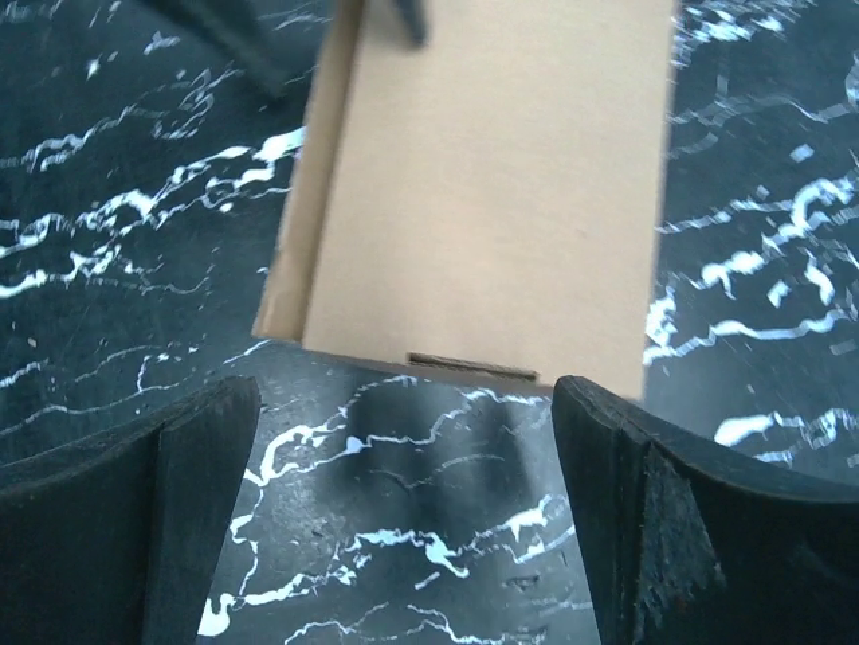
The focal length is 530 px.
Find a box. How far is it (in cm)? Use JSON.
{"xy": [473, 211], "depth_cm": 20.8}
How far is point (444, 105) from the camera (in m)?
0.214
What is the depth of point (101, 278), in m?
0.238
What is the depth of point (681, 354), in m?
0.232
